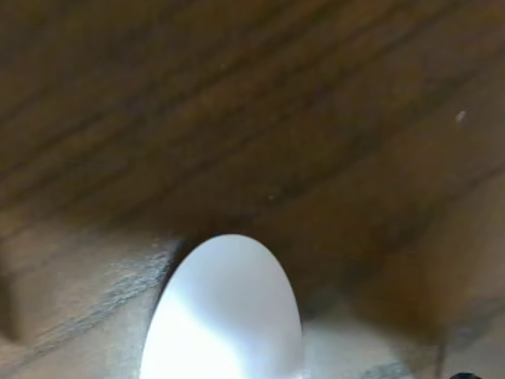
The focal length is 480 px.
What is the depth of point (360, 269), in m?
0.094
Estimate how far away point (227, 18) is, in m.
0.083
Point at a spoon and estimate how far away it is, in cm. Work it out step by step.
Location: (223, 350)
Endpoints: (141, 366), (302, 366)
Size in pixels = 302 - 141 = 161 px
True size ≈ 3.4 cm
Distance = focal length * true size / size in pixels = 480 * 3.4 / 161 = 10.1 cm
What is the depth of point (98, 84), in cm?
8.8
